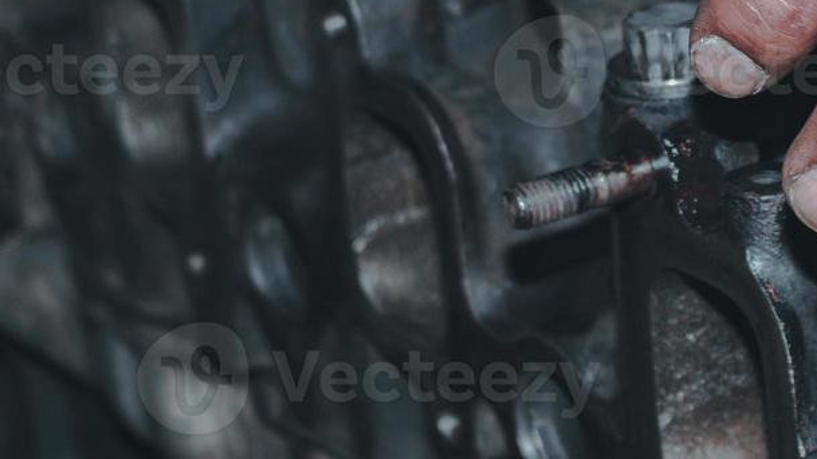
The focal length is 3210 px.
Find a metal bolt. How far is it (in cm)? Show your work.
Position in the image: (581, 189)
Edge pixels: (507, 208), (671, 165)
Size in pixels = sqrt((671 - 507)^2 + (208 - 165)^2) = 170 px
True size: about 3.0 cm
Depth = focal length * true size / size in pixels = 3210 * 3.0 / 170 = 56.6 cm
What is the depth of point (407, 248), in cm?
69.8
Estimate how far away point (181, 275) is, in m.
0.769
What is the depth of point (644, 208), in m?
0.579
